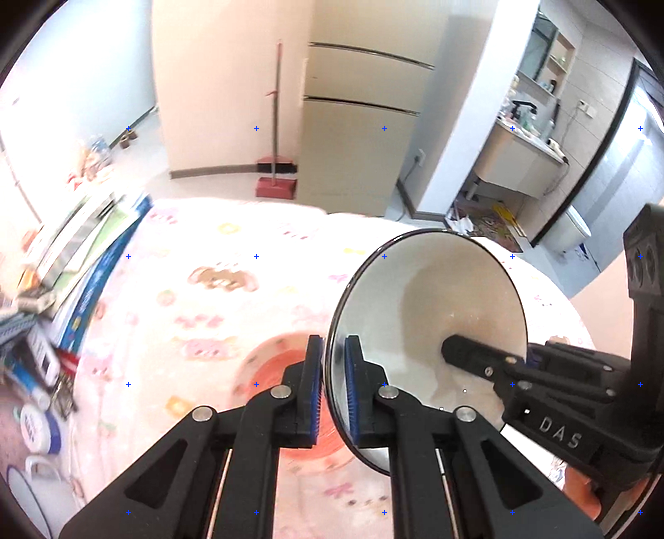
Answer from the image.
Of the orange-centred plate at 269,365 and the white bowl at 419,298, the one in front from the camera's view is the white bowl.
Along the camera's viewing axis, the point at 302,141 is 1.015 m out.
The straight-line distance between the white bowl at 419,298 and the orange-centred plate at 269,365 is 0.145 m.
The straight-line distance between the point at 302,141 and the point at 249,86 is 0.532 m.
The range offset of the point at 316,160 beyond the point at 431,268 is 0.976 m.
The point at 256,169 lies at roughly 1.548 m from the camera.
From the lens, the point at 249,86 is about 1.047 m away.
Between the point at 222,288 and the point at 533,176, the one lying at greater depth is the point at 533,176.
